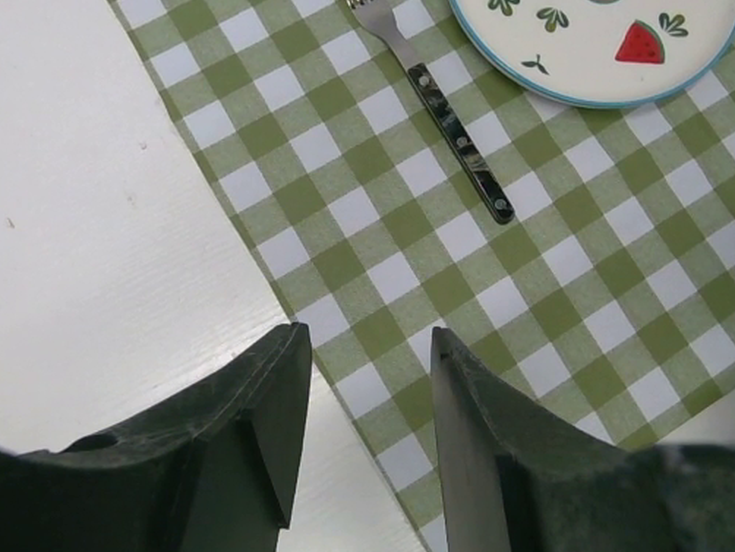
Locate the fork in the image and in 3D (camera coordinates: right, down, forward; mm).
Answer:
(423, 76), at (36, -127, 362)

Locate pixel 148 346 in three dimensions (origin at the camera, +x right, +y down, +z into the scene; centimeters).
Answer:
(-12.9, 4.1, 34.1)

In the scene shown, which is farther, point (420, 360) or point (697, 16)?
point (697, 16)

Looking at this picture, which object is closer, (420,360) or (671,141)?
(420,360)

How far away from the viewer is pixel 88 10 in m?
0.38

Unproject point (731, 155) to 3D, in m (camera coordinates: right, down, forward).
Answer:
(0.242, -0.080, 0.369)

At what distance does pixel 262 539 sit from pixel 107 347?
27.7 centimetres

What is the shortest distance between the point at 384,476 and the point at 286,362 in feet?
0.78

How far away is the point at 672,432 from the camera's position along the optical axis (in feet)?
1.11

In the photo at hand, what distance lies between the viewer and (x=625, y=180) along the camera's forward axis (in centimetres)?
36.4

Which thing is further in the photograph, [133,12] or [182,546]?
[133,12]

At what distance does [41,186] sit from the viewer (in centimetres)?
35.6

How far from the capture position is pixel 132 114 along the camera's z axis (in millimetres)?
364

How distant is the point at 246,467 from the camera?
0.288 feet

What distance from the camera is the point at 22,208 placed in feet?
1.16

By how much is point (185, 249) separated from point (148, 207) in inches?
1.40

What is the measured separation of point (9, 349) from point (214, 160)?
0.537ft

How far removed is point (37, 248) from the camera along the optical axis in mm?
349
